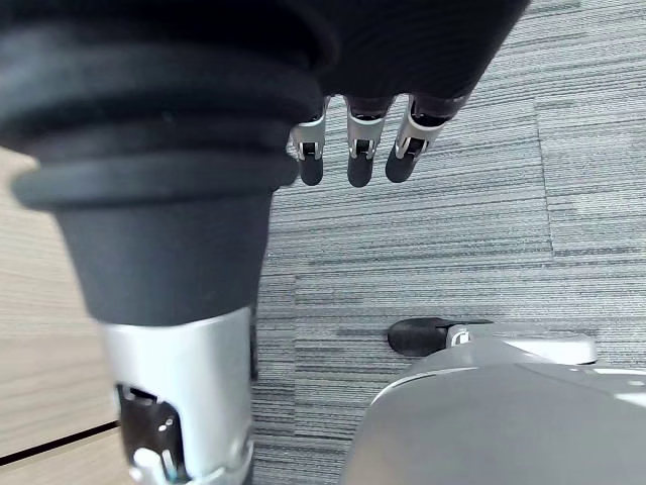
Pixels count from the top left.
- In this image, is the surface at (417, 181) over 370 mm away from the camera?
- Yes
- What is the distance between the camera and the surface at (406, 237)?
- 611 mm
- Quick one: depth of the surface at (134, 450)?
- 61 mm
- Of the two, the surface at (632, 79) and the surface at (397, 166), which is closest to the camera?
- The surface at (397, 166)
- Let me know whether the surface at (509, 142) is farther from the camera than 1000 mm.
- No
- Less than 450 mm from the camera: is that where the surface at (321, 452) is?
- No
- How much is the distance from the surface at (632, 79) to the surface at (134, 450)?
- 877 mm
